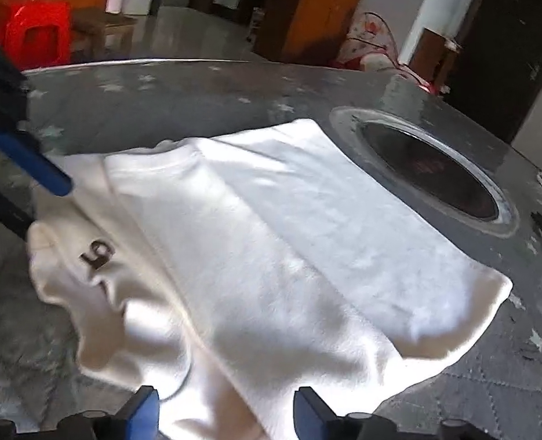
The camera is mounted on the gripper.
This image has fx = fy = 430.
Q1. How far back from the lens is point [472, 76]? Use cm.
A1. 407.1 cm

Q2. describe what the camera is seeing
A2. A cream-white piece of fabric lies partly folded on a dark grey patterned surface, next to a round dark area with a silvery rim, with gripper fingers at the bottom edge and room clutter behind.

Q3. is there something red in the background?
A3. Yes, at the top left.

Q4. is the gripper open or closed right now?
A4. It looks open, with a gap between the two fingertips at the bottom edge.

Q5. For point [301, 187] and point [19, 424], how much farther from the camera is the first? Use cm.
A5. 23.3 cm

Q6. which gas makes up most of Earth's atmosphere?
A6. Nitrogen

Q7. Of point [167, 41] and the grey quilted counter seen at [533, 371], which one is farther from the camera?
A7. point [167, 41]

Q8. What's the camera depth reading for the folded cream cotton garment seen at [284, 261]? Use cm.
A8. 26.4 cm

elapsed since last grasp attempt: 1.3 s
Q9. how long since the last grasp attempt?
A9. 1.3 s

